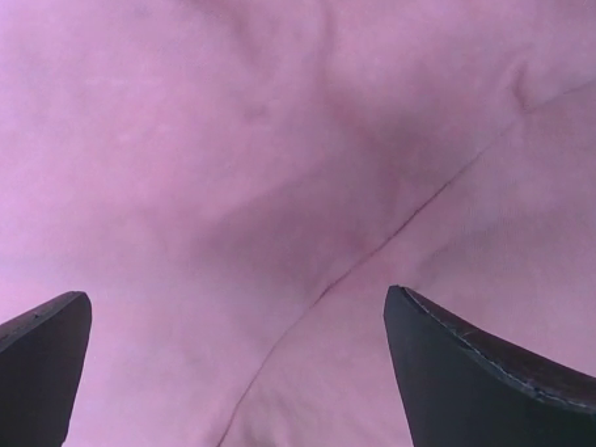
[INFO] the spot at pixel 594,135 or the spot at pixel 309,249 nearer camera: the spot at pixel 594,135
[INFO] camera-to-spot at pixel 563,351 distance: 178 mm
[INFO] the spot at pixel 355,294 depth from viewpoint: 190 mm
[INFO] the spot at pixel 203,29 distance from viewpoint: 178 mm
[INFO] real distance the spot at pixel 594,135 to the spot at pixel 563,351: 71 mm
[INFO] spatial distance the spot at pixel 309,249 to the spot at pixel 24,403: 111 mm
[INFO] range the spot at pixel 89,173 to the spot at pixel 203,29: 73 mm
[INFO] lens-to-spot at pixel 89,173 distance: 202 mm
